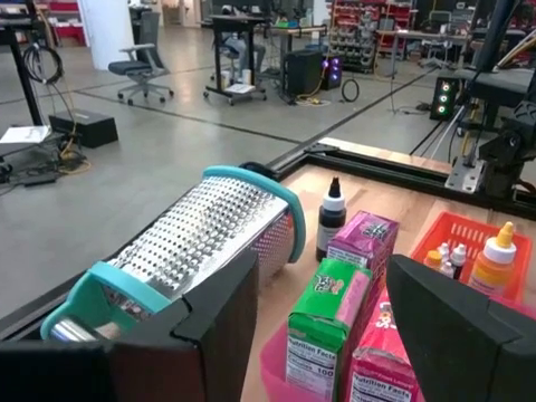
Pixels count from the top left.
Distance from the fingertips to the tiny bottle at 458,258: 0.38 metres.
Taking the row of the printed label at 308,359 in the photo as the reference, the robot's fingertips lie above it.
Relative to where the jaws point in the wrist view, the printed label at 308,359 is 0.12 metres down.
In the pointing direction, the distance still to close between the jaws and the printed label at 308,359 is 0.09 metres.
